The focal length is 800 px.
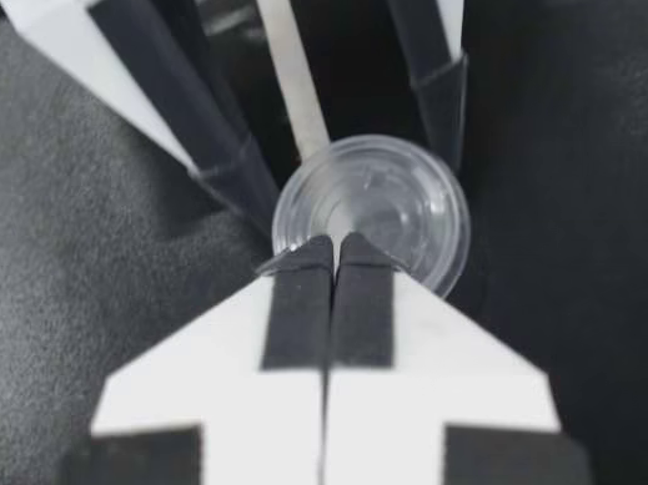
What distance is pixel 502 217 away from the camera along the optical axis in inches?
8.02

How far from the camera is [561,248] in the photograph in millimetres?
198

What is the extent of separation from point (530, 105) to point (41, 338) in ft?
0.50

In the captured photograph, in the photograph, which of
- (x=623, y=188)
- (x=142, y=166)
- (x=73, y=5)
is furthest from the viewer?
(x=142, y=166)

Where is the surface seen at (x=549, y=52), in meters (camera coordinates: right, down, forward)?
(0.060, -0.050, 0.211)

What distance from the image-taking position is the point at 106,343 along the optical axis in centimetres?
22.6

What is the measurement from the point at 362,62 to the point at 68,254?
103 mm

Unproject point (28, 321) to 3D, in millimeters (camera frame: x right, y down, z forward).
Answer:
(-87, 23, 235)

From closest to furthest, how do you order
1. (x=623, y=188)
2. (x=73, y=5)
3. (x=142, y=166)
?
1. (x=73, y=5)
2. (x=623, y=188)
3. (x=142, y=166)

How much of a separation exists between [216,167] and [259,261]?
5.2cm

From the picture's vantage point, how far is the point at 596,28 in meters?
0.21

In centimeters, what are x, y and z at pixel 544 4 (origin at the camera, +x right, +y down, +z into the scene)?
(5.9, -6.4, 21.5)

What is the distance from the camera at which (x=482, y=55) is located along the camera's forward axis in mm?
216

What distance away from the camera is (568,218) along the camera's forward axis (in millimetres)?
199

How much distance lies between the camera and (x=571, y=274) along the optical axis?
0.20 metres

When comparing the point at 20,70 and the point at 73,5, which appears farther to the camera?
the point at 20,70

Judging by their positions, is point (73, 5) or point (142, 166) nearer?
point (73, 5)

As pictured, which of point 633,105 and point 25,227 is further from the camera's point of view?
point 25,227

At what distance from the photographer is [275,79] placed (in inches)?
9.16

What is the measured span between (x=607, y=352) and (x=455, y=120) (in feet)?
0.22

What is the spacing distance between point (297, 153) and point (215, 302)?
4.8 centimetres

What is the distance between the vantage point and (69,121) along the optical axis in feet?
0.81

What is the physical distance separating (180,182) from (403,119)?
67 mm
